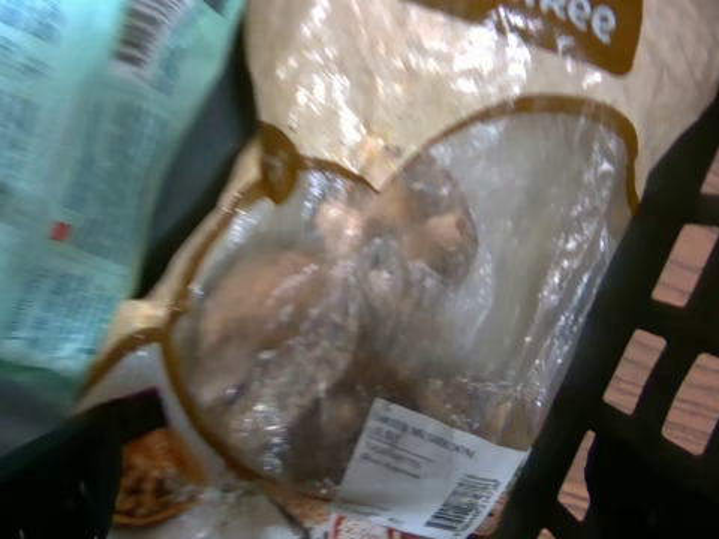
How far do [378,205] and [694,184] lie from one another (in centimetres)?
10.3

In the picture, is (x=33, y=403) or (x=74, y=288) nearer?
(x=74, y=288)

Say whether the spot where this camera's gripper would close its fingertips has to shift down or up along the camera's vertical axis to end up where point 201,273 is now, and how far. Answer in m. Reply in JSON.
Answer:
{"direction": "up", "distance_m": 0.033}

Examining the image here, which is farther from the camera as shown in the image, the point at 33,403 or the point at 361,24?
the point at 33,403

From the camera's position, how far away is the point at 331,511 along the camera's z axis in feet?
0.439

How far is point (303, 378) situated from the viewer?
12.7cm

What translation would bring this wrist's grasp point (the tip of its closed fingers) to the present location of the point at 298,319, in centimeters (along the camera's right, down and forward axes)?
(-1.3, -2.1, 3.1)

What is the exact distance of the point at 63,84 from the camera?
121 millimetres

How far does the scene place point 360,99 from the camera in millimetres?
128

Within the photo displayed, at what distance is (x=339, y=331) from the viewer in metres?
0.127

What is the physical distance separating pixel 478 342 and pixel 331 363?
0.043 metres

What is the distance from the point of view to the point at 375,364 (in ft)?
0.423

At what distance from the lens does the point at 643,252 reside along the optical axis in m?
0.161

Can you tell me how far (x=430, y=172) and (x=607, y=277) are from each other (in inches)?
3.16

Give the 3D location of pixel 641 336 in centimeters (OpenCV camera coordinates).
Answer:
(8.8, 2.1, 15.3)

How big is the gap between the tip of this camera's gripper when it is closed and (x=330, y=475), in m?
0.043

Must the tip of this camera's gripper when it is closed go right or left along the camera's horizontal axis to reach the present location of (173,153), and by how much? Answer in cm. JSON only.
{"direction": "left", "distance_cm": 4.9}

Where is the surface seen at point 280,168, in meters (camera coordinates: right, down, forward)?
(-0.021, -0.027, 0.128)

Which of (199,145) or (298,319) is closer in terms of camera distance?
(298,319)

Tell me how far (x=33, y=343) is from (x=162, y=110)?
0.070 m

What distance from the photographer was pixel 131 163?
128 mm

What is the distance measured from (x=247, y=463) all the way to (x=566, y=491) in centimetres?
10.4

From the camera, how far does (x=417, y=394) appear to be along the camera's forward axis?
132 millimetres

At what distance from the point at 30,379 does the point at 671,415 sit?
175 millimetres

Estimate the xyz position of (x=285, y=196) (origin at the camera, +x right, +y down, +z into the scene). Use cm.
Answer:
(-2.0, -1.9, 12.8)
